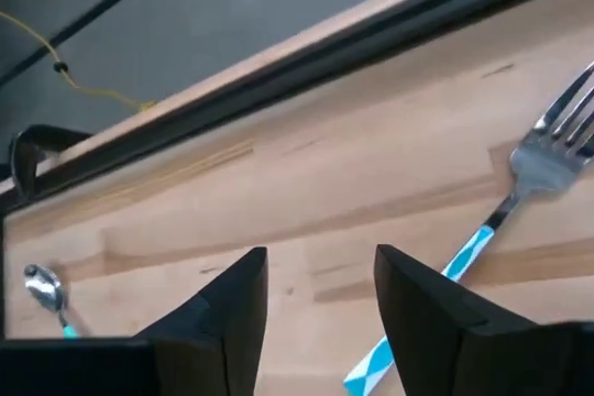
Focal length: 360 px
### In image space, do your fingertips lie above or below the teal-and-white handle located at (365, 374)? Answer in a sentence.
The fingertips appear above the teal-and-white handle located at (365, 374) in the 2D image.

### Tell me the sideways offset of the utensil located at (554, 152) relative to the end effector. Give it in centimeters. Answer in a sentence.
The lateral shift required before the jaws line up with the utensil located at (554, 152) is 12.1 centimeters to the right.

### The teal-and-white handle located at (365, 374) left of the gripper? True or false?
False.

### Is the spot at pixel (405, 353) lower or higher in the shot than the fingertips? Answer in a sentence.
In the shot, the spot at pixel (405, 353) appears lower than the fingertips.

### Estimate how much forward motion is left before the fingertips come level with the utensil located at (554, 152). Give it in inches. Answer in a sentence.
The fingertips would draw even with the utensil located at (554, 152) after a forward move of 3.0 inches.

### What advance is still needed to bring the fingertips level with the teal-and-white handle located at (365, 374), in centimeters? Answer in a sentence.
The axial distance from the jaws to the teal-and-white handle located at (365, 374) is 5.8 centimeters.

